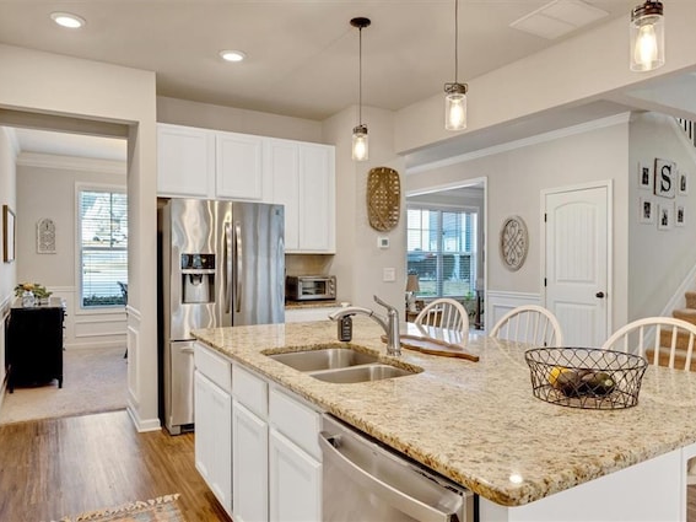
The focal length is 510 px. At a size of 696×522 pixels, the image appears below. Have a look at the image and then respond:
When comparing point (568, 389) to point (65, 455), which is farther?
point (65, 455)

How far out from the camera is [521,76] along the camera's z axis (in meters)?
3.61

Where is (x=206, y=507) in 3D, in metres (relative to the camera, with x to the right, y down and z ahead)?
(-0.73, 1.27, 2.65)

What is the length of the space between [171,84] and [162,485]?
2.98m

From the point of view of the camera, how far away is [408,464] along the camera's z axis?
117 centimetres

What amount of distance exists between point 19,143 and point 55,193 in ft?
3.37

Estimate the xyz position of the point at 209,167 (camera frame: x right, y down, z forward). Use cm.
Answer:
(-114, -77, 422)

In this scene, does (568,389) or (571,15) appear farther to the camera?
(571,15)

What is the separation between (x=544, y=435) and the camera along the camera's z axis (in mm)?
1184

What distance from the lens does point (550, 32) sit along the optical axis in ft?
10.2

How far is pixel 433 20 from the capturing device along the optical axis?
3022 millimetres

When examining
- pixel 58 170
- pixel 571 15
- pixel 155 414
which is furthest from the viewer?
pixel 58 170

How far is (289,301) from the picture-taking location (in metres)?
4.71

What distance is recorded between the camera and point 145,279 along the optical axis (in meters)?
3.84

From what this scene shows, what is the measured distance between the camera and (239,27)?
3.14 meters

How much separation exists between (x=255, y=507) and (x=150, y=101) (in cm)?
305

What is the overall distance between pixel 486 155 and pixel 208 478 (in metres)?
5.26

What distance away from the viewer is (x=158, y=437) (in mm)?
3702

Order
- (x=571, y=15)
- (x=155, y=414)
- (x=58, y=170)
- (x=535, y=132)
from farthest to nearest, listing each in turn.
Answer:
1. (x=58, y=170)
2. (x=535, y=132)
3. (x=155, y=414)
4. (x=571, y=15)

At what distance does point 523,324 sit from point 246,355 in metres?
4.35

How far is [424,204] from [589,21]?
6.21m

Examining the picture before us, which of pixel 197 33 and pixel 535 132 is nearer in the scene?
pixel 197 33

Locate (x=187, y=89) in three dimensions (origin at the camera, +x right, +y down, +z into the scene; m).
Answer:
(-1.33, -1.43, 4.27)
